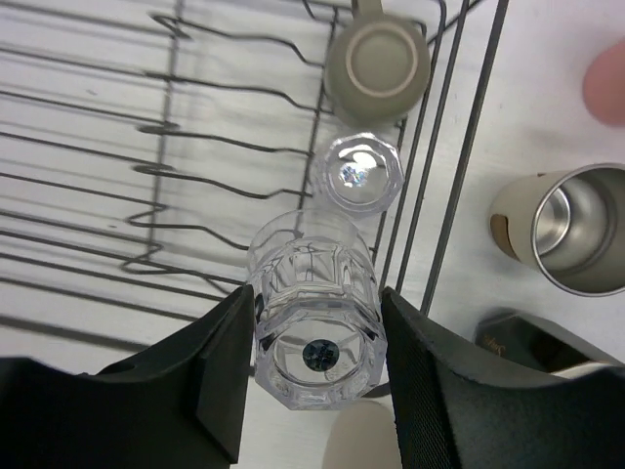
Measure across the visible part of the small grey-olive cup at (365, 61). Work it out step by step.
True size: about 5.8 cm
Endpoints: (333, 41), (421, 96)
Size in the image = sqrt((421 - 333)^2 + (96 - 41)^2) = 104 px
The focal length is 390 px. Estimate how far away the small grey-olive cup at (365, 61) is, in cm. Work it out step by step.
Depth = focal length * true size / size in the image = 390 * 5.8 / 104 = 21.8 cm
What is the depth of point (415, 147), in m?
0.287
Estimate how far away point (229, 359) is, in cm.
7.7
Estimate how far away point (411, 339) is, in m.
0.091
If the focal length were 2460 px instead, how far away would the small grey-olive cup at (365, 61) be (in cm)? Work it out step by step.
Depth = focal length * true size / size in the image = 2460 * 5.8 / 104 = 137.2 cm
